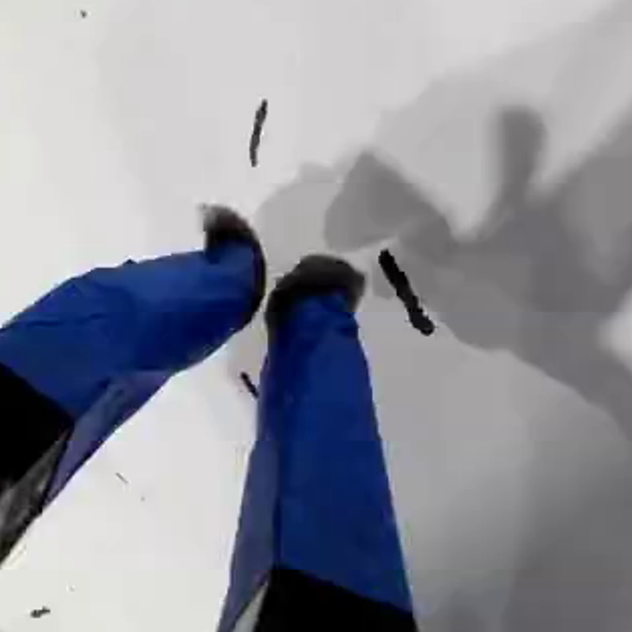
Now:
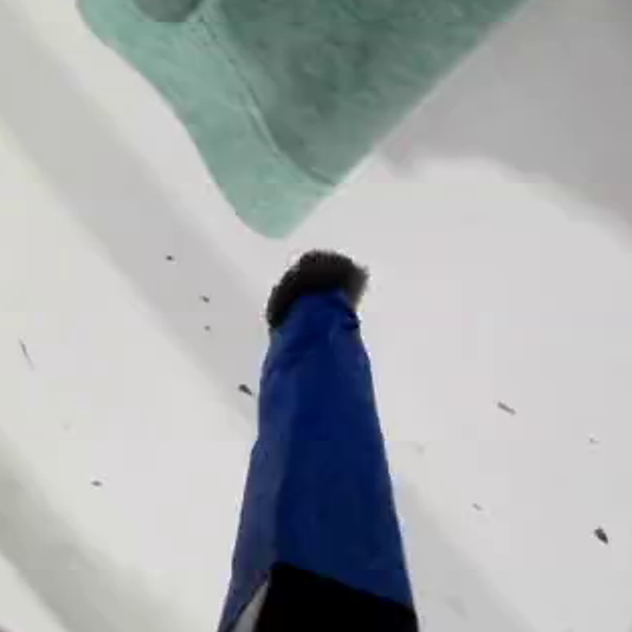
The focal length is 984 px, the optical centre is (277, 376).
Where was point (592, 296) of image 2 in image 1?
[19, 243]
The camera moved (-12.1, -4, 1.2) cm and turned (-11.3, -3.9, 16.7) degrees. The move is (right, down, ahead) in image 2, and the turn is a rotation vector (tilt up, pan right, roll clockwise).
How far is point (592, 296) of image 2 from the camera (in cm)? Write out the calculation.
Match in image 1: (19, 243)
Lens distortion: small
With the camera's turn undone = (19, 243) rotated by (11.3, 3.9, -16.7) degrees = (24, 118)
Shift in x = 24 − 592 = -568 px
Pixels from centre = 24 − 277 = -253 px
Depth = (focal length × move right − pixels from centre × move ahead) ÷ shift = (984 × (-12.1) − (-253) × 1.2) ÷ (-568) = (-11906.4 − (-303.6)) ÷ (-568) = -11602.8 ÷ (-568) = 20.4 cm
